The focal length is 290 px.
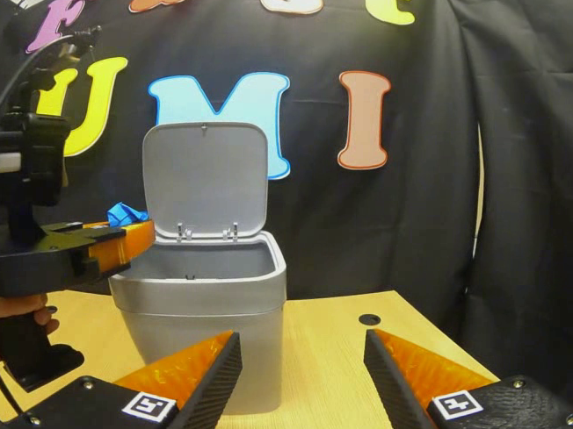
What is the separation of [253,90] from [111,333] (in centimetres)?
71.5

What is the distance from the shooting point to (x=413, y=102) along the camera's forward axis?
672 mm

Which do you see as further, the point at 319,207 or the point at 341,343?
the point at 319,207

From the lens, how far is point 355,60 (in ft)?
2.05

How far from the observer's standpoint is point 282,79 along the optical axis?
0.60 metres

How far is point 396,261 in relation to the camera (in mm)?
788

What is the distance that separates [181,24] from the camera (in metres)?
0.55

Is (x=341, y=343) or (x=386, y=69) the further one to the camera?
(x=386, y=69)

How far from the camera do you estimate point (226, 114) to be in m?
0.60

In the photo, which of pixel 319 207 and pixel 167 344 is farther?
pixel 319 207

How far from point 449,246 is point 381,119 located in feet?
1.48

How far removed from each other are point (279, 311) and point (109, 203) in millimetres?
559

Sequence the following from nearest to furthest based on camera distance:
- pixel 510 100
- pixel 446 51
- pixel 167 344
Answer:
pixel 167 344
pixel 510 100
pixel 446 51

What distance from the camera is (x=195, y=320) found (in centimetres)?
26.6

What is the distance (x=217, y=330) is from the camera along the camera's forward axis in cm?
27.3

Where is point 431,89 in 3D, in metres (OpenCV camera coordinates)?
(0.410, -0.409, 0.651)

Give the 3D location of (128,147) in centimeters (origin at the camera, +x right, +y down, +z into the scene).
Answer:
(-38.6, -18.3, 58.8)

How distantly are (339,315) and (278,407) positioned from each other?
1.141 feet

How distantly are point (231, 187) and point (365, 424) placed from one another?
18.81 inches

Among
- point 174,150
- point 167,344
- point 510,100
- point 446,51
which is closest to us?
point 167,344

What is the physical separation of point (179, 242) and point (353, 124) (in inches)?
20.35

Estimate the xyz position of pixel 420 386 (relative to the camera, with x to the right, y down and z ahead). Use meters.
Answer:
(0.050, 0.076, 0.079)

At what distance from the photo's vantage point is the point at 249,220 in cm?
44.8
